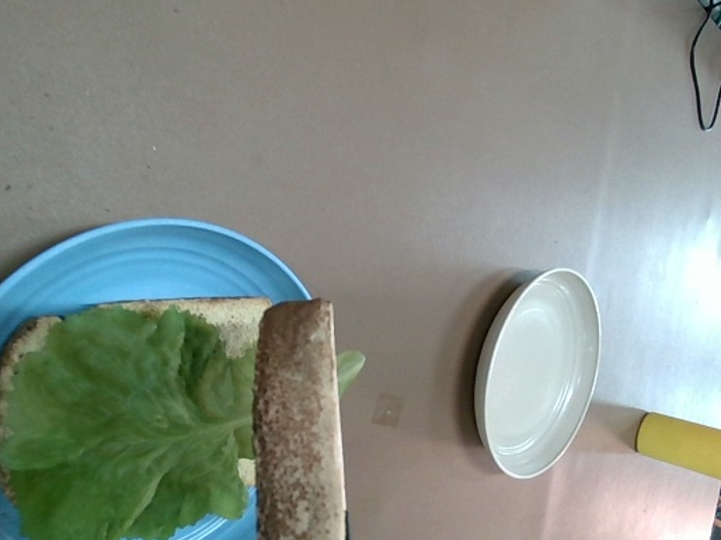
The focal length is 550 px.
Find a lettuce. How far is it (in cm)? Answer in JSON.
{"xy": [128, 417], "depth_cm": 22.6}
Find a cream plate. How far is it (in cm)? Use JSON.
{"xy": [536, 373], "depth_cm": 53.2}
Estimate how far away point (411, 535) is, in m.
0.45
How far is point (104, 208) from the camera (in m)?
0.25
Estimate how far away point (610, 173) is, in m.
0.58
